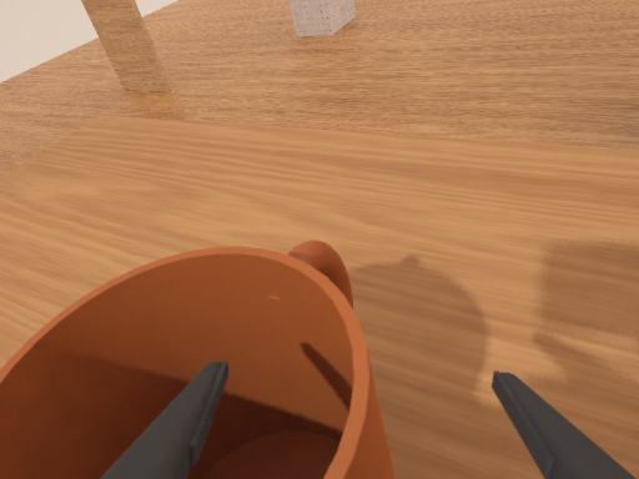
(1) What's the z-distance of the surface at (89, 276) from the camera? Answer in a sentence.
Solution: The distance from the camera to the surface at (89, 276) comes out to 31.0 centimeters.
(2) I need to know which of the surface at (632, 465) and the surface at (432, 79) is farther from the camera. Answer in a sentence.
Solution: For the surface at (632, 465) versus the surface at (432, 79), the deeper object is the surface at (432, 79).
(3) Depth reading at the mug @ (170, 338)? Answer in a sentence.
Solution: From the lens, the mug @ (170, 338) is about 14.6 centimeters away.
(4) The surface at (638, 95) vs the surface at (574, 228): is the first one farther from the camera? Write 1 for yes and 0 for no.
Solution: 1
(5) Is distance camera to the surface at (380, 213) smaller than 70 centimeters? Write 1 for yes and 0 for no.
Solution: 1
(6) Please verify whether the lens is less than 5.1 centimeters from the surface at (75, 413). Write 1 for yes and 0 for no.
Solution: 0
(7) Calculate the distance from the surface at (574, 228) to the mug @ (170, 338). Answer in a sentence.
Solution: The straight-line distance between the surface at (574, 228) and the mug @ (170, 338) is 22.1 centimeters.
